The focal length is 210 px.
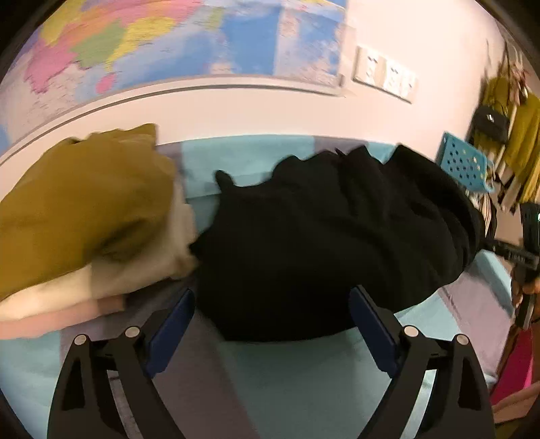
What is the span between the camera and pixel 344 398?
0.118m

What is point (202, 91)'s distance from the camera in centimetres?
26.7

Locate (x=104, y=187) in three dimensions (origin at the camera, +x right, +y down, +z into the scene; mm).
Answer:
(-121, -31, 113)

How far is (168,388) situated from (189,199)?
23.0 cm

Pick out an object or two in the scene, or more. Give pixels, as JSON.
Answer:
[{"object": "wall map", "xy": [168, 44]}, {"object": "large black garment", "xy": [331, 236]}]

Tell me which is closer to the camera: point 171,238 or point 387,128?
point 171,238

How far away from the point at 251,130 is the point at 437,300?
0.402 metres

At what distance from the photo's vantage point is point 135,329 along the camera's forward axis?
6.3 cm

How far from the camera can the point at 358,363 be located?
0.141 meters

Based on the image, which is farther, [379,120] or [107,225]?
[379,120]

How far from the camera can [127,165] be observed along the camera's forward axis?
0.451 ft

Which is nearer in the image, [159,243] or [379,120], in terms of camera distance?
[159,243]

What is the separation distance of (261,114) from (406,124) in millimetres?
460

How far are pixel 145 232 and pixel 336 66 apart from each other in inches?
17.05

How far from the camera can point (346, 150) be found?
1.464ft

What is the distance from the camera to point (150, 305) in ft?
0.498

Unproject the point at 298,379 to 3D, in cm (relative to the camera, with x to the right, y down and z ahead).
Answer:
(2.1, 11.7, 13.1)

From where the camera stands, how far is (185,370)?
0.400ft
